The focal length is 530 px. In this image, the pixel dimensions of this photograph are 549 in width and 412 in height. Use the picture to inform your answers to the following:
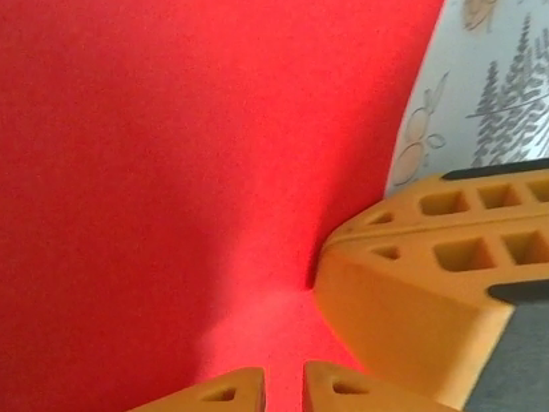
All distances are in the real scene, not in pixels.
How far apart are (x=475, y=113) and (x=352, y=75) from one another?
6.5 cm

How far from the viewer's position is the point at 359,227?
0.113m

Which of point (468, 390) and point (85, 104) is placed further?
point (468, 390)

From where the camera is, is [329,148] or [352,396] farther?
[329,148]

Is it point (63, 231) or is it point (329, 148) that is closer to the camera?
point (63, 231)

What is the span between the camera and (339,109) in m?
0.099

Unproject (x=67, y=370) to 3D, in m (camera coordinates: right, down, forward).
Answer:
(-0.030, 0.024, 0.076)

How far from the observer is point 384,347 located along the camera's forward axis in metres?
0.102

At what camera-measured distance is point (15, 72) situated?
5.4 cm

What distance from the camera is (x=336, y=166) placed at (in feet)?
0.348

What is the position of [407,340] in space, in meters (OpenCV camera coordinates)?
(0.025, 0.025, 0.097)

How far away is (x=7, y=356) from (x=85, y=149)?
2.9 centimetres

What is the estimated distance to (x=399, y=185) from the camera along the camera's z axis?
0.426 ft

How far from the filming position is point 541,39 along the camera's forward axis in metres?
0.161

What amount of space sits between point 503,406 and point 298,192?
5.4cm

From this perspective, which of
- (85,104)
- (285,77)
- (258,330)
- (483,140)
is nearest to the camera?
(85,104)

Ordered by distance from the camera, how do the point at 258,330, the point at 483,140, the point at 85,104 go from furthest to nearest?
1. the point at 483,140
2. the point at 258,330
3. the point at 85,104

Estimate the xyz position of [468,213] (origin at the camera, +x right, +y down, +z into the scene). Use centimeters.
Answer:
(4.1, 0.2, 11.1)

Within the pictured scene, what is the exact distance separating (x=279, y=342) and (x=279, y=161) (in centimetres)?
4.7

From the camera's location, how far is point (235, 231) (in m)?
0.091

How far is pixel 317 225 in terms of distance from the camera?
10.9 centimetres

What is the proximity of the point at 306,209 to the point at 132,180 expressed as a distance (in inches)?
1.68

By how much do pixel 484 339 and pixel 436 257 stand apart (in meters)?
0.021
